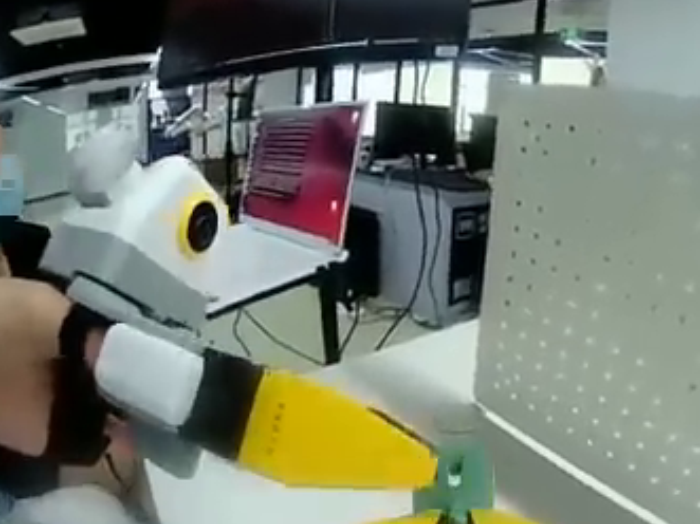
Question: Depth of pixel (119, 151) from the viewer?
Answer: about 16.8 cm

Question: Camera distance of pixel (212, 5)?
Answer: about 68.7 cm

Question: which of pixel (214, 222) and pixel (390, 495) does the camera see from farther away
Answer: pixel (390, 495)

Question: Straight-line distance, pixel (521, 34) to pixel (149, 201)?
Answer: about 444.1 cm

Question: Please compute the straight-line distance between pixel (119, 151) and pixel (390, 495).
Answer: about 36.5 cm

